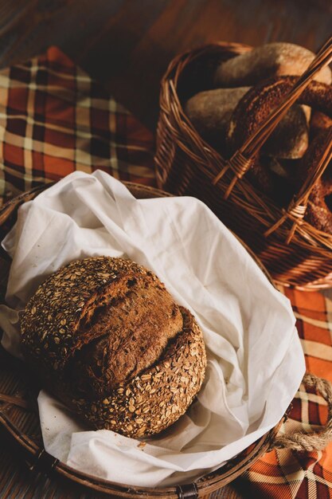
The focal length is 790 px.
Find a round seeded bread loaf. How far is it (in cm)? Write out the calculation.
Position in the image: (115, 346)
Endpoints: (43, 284), (186, 408)
Size in pixels = √((186 - 43)² + (408 - 284)²) = 189 px
Physical size ≈ 20.0 cm
Distance = focal length × physical size / size in pixels = 790 × 20.0 / 189 = 83.6 cm
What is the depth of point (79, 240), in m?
0.926
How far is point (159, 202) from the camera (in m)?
0.958
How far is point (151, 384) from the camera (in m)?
0.825
